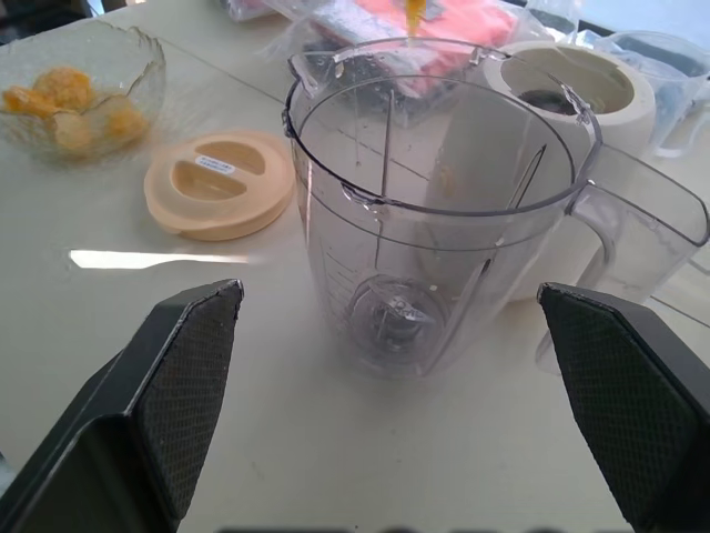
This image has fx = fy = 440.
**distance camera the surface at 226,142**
Depth: 41.1 cm.

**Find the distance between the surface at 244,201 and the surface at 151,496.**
About 32.4 cm.

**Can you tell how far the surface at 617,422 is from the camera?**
The depth is 7.1 cm.

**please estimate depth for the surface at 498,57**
22.4 cm from the camera.

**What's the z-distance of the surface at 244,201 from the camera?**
It's 36.8 cm away.

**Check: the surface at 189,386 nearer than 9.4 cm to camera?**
Yes.

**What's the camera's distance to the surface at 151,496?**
Around 6.2 cm.

